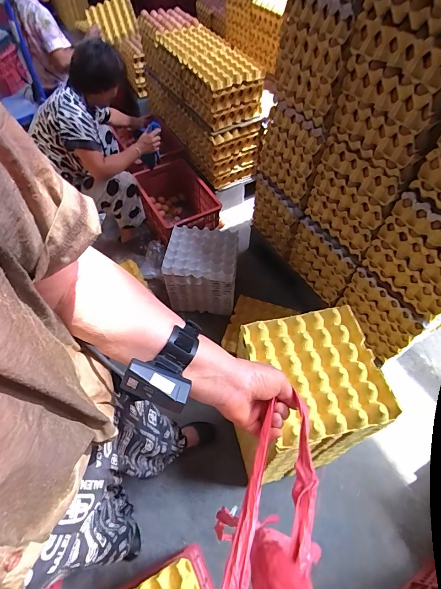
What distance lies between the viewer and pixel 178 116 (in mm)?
1968

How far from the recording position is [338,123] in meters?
1.007

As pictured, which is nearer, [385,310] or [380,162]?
[380,162]

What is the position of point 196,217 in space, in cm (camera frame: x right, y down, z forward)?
(-13.7, -43.0, 181.9)

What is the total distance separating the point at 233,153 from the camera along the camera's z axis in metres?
1.783

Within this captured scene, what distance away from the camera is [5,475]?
0.611 ft

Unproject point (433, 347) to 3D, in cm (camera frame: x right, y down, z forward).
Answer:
(98.9, 24.5, 151.1)

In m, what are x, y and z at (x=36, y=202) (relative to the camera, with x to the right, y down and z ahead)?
(-0.119, -0.059, 0.211)

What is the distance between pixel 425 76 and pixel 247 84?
108.9cm

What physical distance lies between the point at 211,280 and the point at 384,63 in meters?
0.901

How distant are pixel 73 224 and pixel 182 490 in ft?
4.020

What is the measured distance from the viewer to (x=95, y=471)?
1.172 ft

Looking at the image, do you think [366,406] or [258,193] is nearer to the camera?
[366,406]

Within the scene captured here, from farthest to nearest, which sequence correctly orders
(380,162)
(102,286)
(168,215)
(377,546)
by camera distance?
(168,215)
(377,546)
(380,162)
(102,286)

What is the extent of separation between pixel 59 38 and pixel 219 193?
5.025ft

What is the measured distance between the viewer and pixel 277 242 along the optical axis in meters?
1.581

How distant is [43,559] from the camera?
0.307 metres

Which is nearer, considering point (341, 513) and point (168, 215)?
point (341, 513)

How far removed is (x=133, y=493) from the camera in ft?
3.827

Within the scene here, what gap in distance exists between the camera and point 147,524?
1.130 meters

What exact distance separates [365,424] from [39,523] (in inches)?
25.91

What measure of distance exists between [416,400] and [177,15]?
2.532 meters

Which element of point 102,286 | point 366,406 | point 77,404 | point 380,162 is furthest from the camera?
point 380,162
